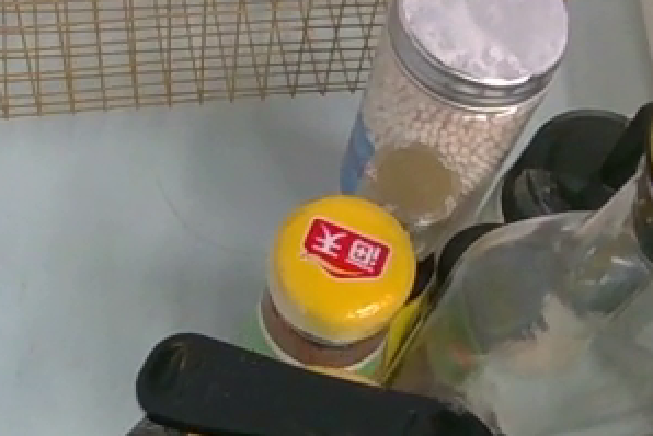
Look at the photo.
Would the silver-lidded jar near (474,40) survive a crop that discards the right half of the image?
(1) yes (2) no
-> 2
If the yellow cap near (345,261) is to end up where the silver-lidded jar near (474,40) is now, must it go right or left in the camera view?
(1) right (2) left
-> 1
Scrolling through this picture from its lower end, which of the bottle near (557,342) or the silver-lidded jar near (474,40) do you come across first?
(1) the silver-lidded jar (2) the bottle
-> 2
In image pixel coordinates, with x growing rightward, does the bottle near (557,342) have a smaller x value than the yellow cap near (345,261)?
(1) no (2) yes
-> 1
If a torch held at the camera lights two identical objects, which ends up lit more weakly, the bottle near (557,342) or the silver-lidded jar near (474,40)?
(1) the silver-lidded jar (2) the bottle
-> 1
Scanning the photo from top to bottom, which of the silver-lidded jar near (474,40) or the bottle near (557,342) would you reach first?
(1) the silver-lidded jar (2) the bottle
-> 1
